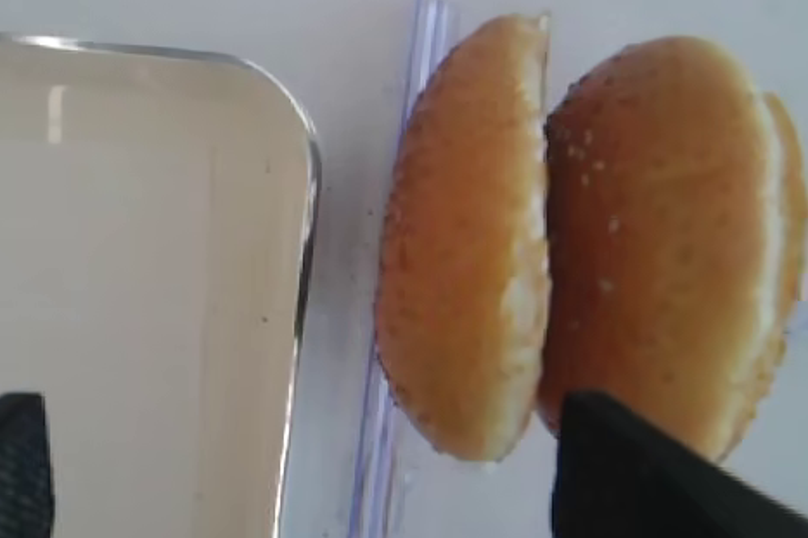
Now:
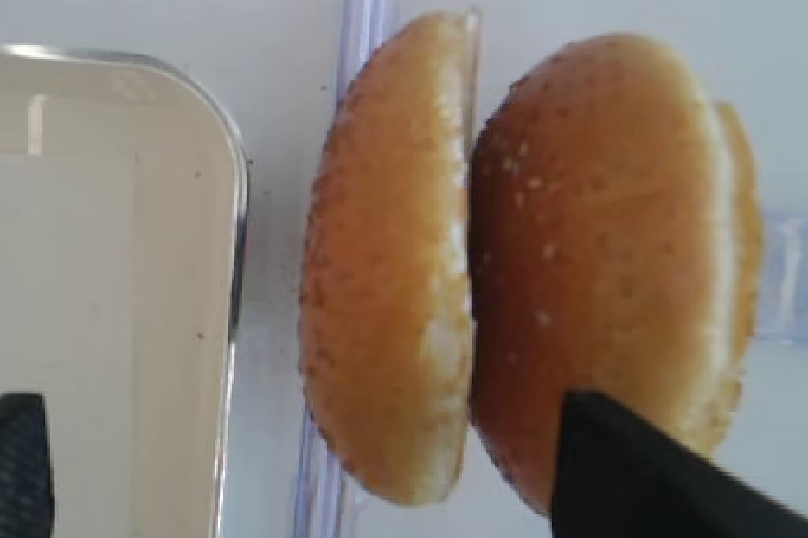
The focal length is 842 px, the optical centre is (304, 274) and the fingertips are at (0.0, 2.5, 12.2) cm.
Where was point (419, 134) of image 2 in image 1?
[503, 114]
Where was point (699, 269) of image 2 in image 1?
[751, 237]
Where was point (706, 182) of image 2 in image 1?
[758, 162]
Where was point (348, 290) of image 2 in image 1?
[433, 252]
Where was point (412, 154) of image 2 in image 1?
[497, 132]
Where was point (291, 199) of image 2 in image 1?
[354, 195]
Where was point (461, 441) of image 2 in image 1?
[532, 393]
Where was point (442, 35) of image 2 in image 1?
[520, 31]
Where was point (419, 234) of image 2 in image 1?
[502, 201]
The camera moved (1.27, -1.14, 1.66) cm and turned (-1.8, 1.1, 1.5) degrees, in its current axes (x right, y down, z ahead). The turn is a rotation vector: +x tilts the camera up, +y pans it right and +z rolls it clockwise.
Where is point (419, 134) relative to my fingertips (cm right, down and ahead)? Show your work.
Match in image 1: (503, 114)
Lens distortion: small
Without the rotation = (503, 114) rotated by (1.8, -1.1, -1.5) degrees = (483, 82)
Disparity in x = 483 - 419 = 64 px
Pixels from centre = 483 - 304 = 179 px
Depth = (focal length * move right - pixels from centre * move ahead) / disparity = (842 * 1.27 - 179 * 1.66) / 64 = (1069.34 - 297.14) / 64 = 772.2 / 64 = 12.1 cm
Right of the camera = (x - centre x) * depth / focal length = (419 - 304) * 12.1 / 842 = 1.7 cm
Down from the camera = (y - centre y) * depth / focal length = (134 - 274) * 12.1 / 842 = -2.0 cm
Offset = (right, down, depth) - fingertips = (1.7, -2.0, 12.1) - (0.0, 2.5, 12.2) = (1.7, -4.5, -0.1) cm
Between the fingers? no
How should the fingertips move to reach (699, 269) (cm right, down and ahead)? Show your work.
Match in image 1: (751, 237)
Lens distortion: small
Without the rotation = (751, 237) rotated by (1.8, -1.1, -1.5) degrees = (730, 200)
Disparity in y = 200 - 269 = -69 px
Pixels from centre = 200 - 274 = -74 px
Depth = (focal length * move down - pixels from centre * move ahead) / disparity = (842 * (-1.14) - (-74) * 1.66) / (-69) = (-959.88 - (-122.84)) / (-69) = -837.04 / (-69) = 12.1 cm
Right of the camera = (x - centre x) * depth / focal length = (699 - 304) * 12.1 / 842 = 5.7 cm
Down from the camera = (y - centre y) * depth / focal length = (269 - 274) * 12.1 / 842 = -0.1 cm
Offset = (right, down, depth) - fingertips = (5.7, -0.1, 12.1) - (0.0, 2.5, 12.2) = (5.7, -2.6, -0.1) cm
Between the fingers? no
